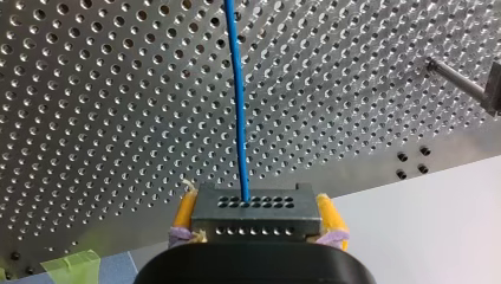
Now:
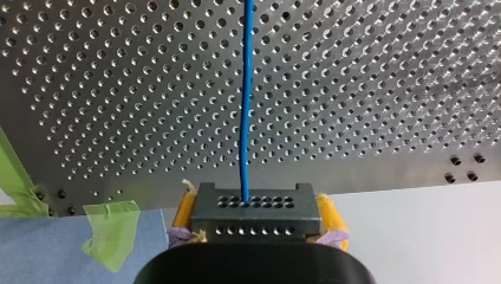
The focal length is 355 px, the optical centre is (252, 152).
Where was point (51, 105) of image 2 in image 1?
out of view
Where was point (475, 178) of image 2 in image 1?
[429, 170]
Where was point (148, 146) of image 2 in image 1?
[93, 193]
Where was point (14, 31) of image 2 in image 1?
out of view
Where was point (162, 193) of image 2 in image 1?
[119, 237]
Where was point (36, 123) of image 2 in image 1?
out of view
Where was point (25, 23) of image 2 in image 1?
out of view
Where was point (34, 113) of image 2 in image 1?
out of view
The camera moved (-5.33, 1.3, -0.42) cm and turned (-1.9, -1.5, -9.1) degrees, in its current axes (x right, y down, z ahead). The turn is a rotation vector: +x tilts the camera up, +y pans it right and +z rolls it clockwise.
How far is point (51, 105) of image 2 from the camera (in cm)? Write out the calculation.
Same point in image 1: out of view, so can't triangulate
Depth by eye: about 38.3 cm
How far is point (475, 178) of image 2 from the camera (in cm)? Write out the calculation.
Same point in image 1: (429, 170)
Lens distortion: small
Corrected for the turn = (429, 170) rotated by (1.9, 1.5, 9.1) degrees = (436, 187)
Disparity in x = 436 - 475 = -39 px
Pixels from centre = 436 - 252 = 184 px
Depth = (focal length * move right - pixels from centre * move ahead) / disparity = (355 * (-5.33) - 184 * (-0.42)) / (-39) = (-1892.15 - (-77.28)) / (-39) = -1814.87 / (-39) = 46.5 cm
